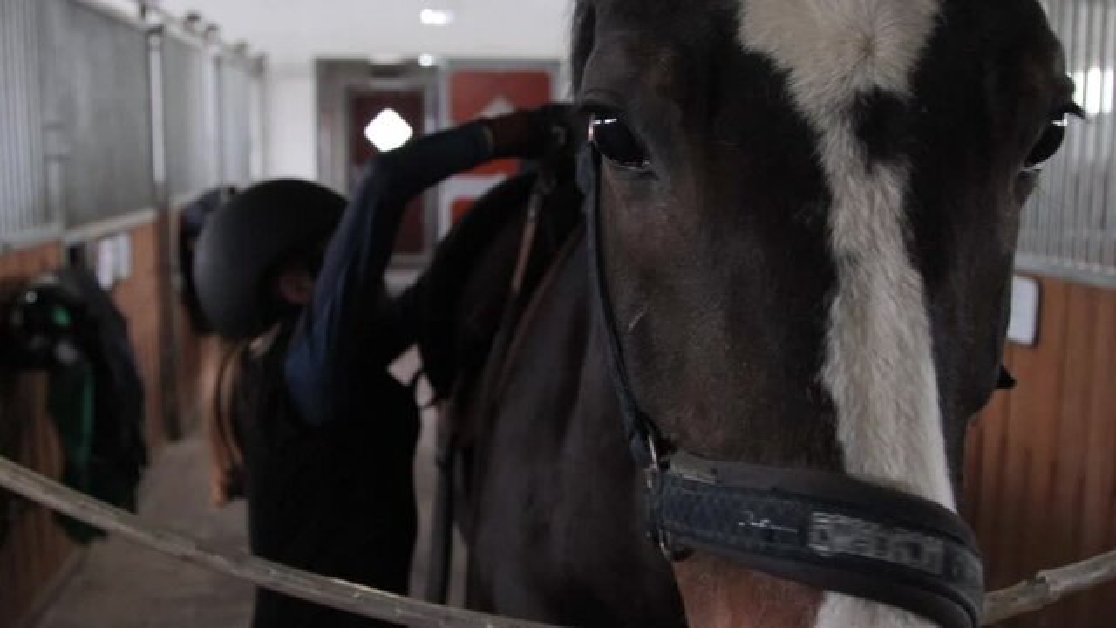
Let me know the depth of the black helmet @ x=258, y=250. [cm] A rough figure will do. Say it as you would aloud. two hundred ninety-three centimetres
How far off is the point at x=769, y=142 from whoever took this picture in cm? A rough figure will do. Say it as you would aloud. one hundred seventy-five centimetres
please estimate depth for the black glove
[cm] A rough figure will do. Say it as you would aloud. two hundred sixty-two centimetres
Find the distance between the point at x=1102, y=381 and the camera. [cm] A rough figure will do. Say it as you would aloud. three hundred twenty-six centimetres
